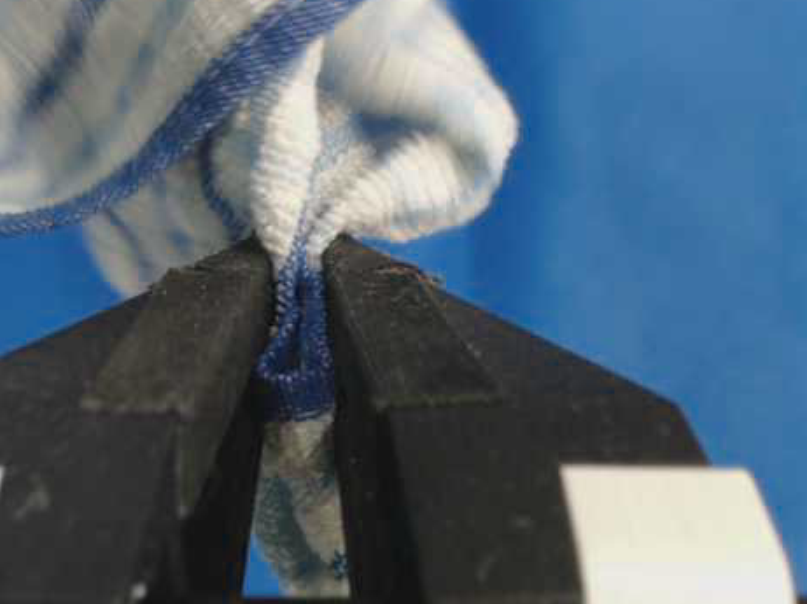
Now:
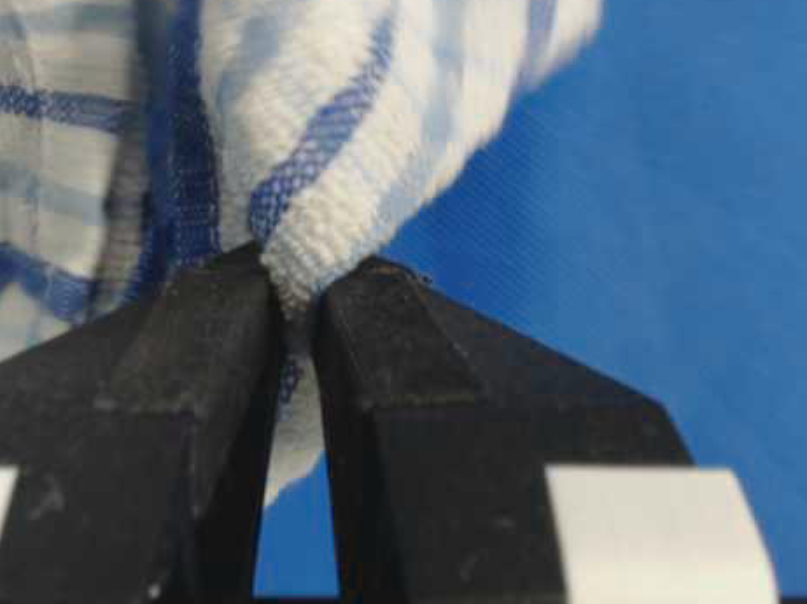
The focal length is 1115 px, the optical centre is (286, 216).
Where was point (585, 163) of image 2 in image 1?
[569, 246]
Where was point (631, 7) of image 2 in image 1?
[598, 140]
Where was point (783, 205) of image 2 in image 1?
[707, 275]
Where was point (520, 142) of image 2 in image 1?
[524, 232]
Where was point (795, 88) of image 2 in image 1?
[713, 194]
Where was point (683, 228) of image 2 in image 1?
[638, 290]
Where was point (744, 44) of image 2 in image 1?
[677, 165]
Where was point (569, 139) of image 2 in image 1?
[557, 229]
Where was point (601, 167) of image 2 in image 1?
[580, 248]
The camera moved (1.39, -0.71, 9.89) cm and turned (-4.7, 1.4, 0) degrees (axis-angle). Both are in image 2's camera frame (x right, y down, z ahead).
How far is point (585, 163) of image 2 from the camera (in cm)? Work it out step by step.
In image 1: (569, 246)
Lens distortion: small
With the camera's turn undone = (569, 246) rotated by (4.7, -1.4, 0) degrees = (540, 155)
Shift in x = 540 - 585 = -45 px
Pixels from centre = 540 - 286 = 254 px
Depth = (focal length * move right - pixels from centre * move ahead) / shift = (1115 * 1.39 - 254 * 9.89) / (-45) = (1549.85 - 2512.06) / (-45) = -962.21 / (-45) = 21.4 cm
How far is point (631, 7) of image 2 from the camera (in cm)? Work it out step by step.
In image 1: (598, 140)
Lens distortion: small
With the camera's turn undone = (598, 140) rotated by (4.7, -1.4, 0) degrees = (571, 48)
Shift in x = 571 - 631 = -60 px
Pixels from centre = 571 - 286 = 285 px
Depth = (focal length * move right - pixels from centre * move ahead) / shift = (1115 * 1.39 - 285 * 9.89) / (-60) = (1549.85 - 2818.65) / (-60) = -1268.8 / (-60) = 21.1 cm
